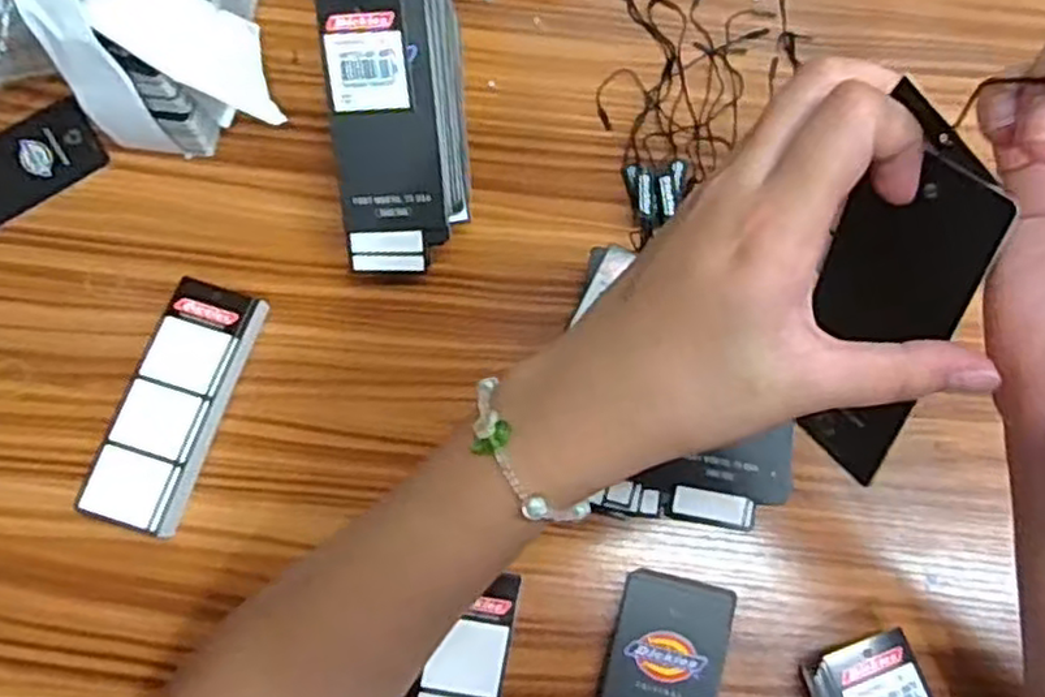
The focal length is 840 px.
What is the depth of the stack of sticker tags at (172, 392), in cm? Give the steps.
Edge pixels: (225, 287), (123, 528)
Physical span ~ 12.5 cm
Apparent span = sqrt((225 - 123)**2 + (528 - 287)**2) = 262 px
Depth = focal length * physical span / apparent span = 840 * 12.5 / 262 = 40.1 cm
